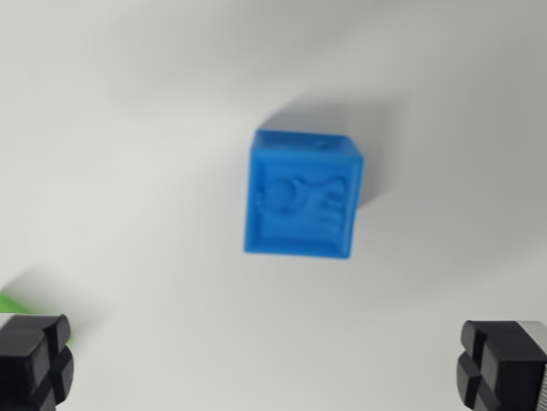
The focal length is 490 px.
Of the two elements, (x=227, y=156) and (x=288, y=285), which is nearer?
(x=227, y=156)

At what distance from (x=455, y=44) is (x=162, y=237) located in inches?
7.78

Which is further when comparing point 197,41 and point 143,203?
point 143,203

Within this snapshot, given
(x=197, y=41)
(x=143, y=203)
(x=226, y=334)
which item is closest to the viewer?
(x=197, y=41)

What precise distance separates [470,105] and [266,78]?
0.113 meters

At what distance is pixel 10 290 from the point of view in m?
0.306

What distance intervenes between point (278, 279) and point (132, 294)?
9.2 centimetres

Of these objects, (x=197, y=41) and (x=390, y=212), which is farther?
(x=390, y=212)

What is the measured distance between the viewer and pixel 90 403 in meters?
0.332

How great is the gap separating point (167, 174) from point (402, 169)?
13.6 centimetres

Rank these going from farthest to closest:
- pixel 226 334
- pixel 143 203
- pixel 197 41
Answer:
pixel 226 334, pixel 143 203, pixel 197 41

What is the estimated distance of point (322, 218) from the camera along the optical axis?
239 mm

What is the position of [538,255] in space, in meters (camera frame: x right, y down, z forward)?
(0.161, 0.030, 0.299)

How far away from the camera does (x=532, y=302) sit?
309mm

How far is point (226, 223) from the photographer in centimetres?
29.2

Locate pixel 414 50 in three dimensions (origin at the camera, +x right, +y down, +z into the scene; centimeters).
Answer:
(7.6, -8.3, 26.2)

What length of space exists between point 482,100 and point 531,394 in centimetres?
21.3

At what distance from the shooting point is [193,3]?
0.255m

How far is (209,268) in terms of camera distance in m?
0.302

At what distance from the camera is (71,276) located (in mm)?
303

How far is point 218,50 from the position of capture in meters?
0.262

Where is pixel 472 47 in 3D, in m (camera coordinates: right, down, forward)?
(0.106, -0.084, 0.262)

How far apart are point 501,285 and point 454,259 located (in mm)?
36
